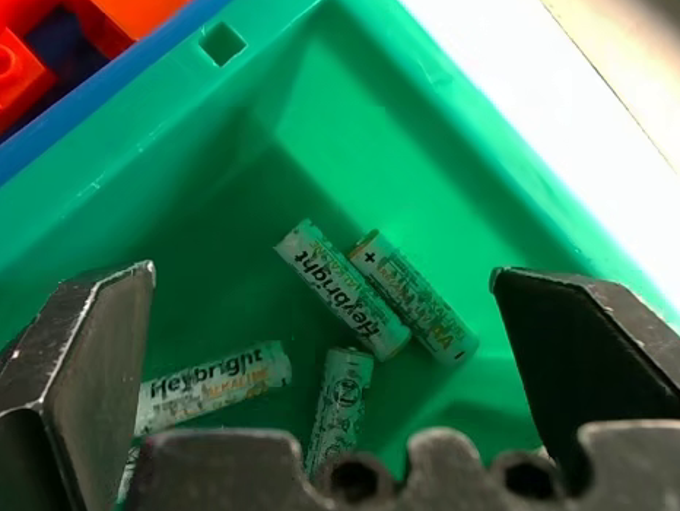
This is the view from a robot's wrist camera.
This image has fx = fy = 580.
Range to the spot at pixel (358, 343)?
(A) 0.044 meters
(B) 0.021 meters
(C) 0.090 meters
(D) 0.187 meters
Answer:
(D) 0.187 meters
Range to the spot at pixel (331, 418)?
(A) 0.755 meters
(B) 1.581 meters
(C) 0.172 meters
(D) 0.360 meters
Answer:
(C) 0.172 meters
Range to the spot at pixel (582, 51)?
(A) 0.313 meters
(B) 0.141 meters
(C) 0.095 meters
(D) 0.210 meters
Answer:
(D) 0.210 meters
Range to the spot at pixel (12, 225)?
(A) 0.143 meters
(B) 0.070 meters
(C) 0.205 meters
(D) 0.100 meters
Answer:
(D) 0.100 meters
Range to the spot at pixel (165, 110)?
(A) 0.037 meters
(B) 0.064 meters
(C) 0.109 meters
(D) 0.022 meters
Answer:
(C) 0.109 meters
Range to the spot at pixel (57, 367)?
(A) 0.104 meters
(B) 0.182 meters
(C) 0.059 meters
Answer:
(C) 0.059 meters
